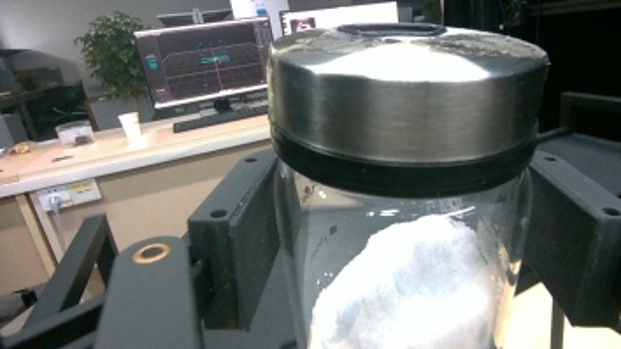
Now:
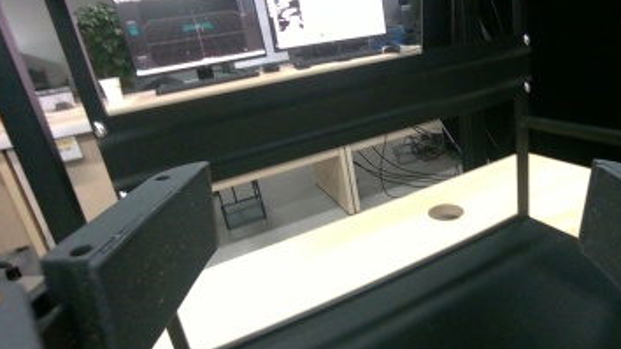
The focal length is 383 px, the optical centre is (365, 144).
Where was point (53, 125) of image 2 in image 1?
[75, 168]
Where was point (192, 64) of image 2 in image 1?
[209, 96]
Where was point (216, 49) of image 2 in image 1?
[233, 81]
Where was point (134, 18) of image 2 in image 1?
[153, 52]
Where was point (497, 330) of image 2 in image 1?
out of view
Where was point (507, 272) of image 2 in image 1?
out of view
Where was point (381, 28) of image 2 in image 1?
hidden
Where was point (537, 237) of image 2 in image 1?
out of view
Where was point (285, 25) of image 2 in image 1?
hidden
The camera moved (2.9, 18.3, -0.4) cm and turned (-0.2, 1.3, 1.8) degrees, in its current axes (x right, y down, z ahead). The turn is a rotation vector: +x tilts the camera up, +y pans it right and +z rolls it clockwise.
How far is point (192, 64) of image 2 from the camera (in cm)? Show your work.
Same point in image 1: (209, 96)
Lens distortion: small
Corrected for the turn = (209, 96) rotated by (0.2, -1.3, -1.8) degrees = (197, 99)
Parallax in y = 99 − 64 = 35 px
Pixels from centre = 99 − 144 = -45 px
Depth = (focal length × move down − pixels from centre × move ahead) / parallax = (383 × 18.3 − (-45) × (-0.4)) / 35 = (7008.9 − 18) / 35 = 6990.9 / 35 = 199.7 cm
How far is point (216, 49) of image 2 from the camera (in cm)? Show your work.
Same point in image 1: (233, 81)
Lens distortion: small
Corrected for the turn = (233, 81) rotated by (0.2, -1.3, -1.8) degrees = (221, 83)
Parallax in y = 83 − 49 = 34 px
Pixels from centre = 83 − 144 = -61 px
Depth = (focal length × move down − pixels from centre × move ahead) / parallax = (383 × 18.3 − (-61) × (-0.4)) / 34 = (7008.9 − 24.4) / 34 = 6984.5 / 34 = 205.4 cm
